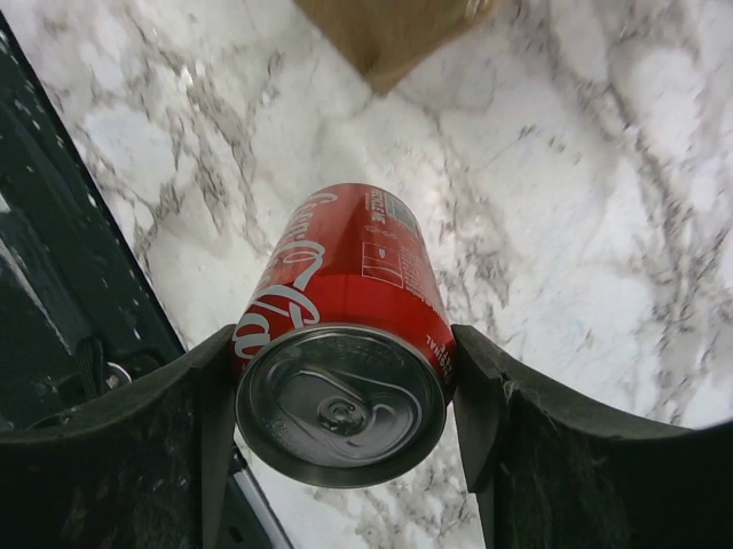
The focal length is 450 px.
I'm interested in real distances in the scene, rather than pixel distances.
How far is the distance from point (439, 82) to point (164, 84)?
153 mm

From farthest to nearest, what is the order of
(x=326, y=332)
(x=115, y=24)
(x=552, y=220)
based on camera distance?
1. (x=552, y=220)
2. (x=115, y=24)
3. (x=326, y=332)

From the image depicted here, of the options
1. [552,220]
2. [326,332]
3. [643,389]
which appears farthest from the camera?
[643,389]

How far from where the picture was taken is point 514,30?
24.9 cm

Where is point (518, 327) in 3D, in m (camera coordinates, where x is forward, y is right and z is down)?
(0.303, 0.101, 0.034)

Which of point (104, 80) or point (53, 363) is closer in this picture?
point (104, 80)

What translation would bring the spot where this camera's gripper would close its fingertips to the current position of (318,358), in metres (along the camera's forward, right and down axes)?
(-0.038, -0.005, 0.002)

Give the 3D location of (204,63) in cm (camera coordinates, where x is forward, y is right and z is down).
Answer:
(24.4, -9.0, -11.6)

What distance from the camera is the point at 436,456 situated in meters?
0.330

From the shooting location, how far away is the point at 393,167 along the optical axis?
0.876 ft

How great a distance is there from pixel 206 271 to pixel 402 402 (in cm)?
19.8

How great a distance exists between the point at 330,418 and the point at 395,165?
0.182m

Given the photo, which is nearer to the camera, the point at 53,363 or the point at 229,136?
the point at 229,136

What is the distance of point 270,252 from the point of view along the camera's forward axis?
27.7 cm

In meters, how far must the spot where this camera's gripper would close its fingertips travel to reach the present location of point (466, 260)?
0.157

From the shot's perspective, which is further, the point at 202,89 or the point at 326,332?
the point at 202,89

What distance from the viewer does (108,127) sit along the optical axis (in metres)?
0.250

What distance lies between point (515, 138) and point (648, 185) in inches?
3.65

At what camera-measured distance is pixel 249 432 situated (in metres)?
0.121

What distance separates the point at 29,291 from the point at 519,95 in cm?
31.5

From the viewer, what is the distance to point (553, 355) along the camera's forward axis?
12.25 inches

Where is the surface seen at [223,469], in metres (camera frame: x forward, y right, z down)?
(0.118, -0.038, 0.051)

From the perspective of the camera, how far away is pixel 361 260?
0.411 feet

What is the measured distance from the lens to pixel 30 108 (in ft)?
0.805

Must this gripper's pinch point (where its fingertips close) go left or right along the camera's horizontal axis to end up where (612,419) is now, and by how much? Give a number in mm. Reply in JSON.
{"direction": "right", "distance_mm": 45}

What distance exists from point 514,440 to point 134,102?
26.0 centimetres

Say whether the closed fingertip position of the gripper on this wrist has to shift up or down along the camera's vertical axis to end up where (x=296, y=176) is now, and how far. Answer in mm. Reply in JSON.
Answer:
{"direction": "up", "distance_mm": 77}
